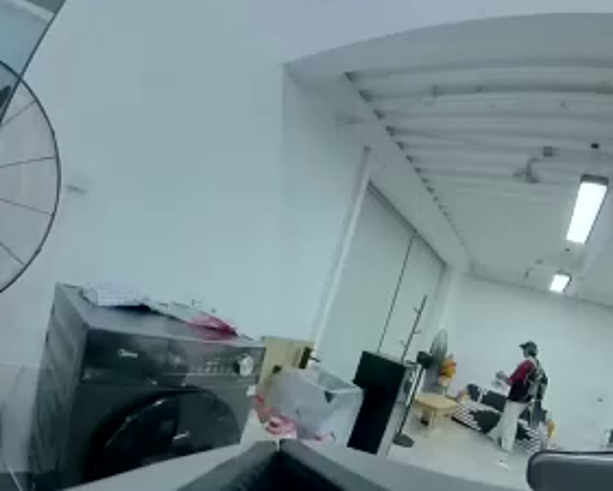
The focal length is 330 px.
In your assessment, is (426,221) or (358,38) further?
(426,221)

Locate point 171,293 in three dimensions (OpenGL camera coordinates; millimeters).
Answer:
(-666, -231, -1526)

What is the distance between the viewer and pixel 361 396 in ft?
7.251

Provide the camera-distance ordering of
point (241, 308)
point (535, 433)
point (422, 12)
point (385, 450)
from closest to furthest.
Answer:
point (422, 12) < point (241, 308) < point (385, 450) < point (535, 433)

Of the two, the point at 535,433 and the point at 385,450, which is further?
the point at 535,433

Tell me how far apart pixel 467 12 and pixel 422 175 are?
230.1cm

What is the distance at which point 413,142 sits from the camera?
9.483 ft

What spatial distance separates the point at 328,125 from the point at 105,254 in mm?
1729

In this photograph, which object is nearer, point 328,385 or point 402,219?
point 328,385

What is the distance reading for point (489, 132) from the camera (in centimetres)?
232.3

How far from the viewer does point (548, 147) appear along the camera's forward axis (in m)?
2.177

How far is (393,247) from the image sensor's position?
150.97 inches

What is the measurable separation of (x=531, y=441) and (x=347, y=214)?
4344 mm

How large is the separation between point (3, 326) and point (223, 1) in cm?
182.6

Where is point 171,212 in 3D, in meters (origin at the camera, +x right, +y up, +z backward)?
(-0.634, 0.163, -1.477)

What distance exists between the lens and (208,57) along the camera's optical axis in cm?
150.5

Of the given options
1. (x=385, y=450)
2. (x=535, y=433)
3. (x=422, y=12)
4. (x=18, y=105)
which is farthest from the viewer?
(x=535, y=433)

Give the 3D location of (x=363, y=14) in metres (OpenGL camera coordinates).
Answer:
(0.319, 1.257, -1.616)

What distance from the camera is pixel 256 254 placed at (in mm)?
1949

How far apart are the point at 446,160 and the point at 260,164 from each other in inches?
76.86

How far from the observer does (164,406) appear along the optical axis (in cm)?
72.4

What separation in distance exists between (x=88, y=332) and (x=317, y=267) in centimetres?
194.9

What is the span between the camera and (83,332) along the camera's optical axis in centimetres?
60.4
